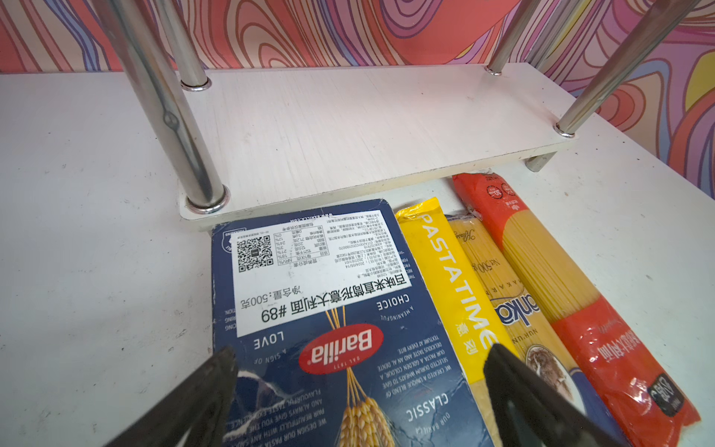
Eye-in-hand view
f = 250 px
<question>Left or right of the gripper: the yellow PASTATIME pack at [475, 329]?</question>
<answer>Right</answer>
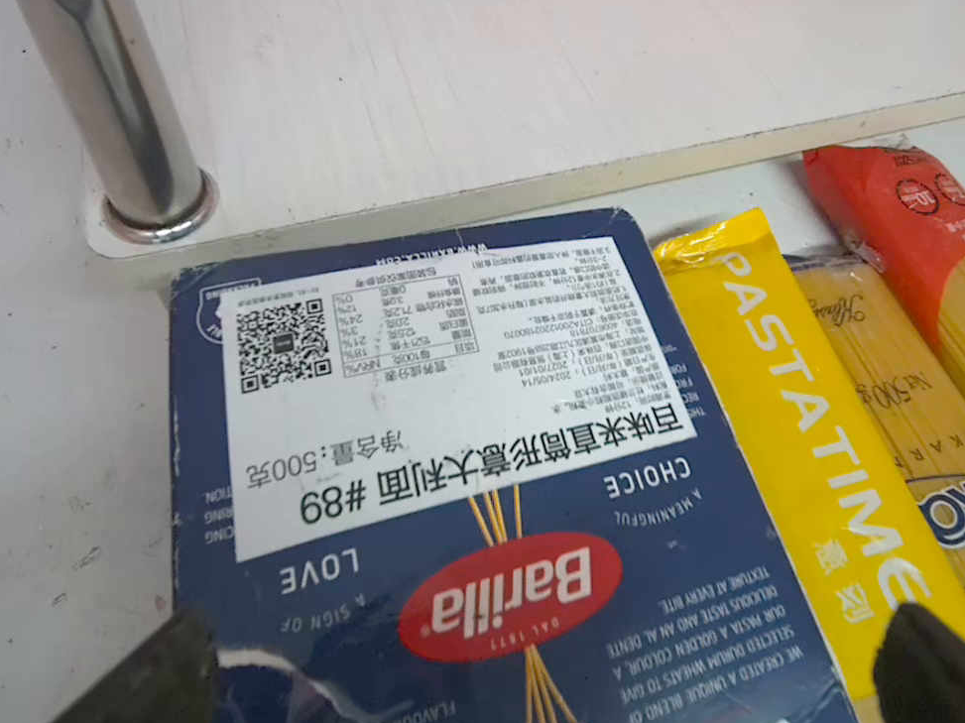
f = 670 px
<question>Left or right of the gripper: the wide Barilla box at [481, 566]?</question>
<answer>Left</answer>
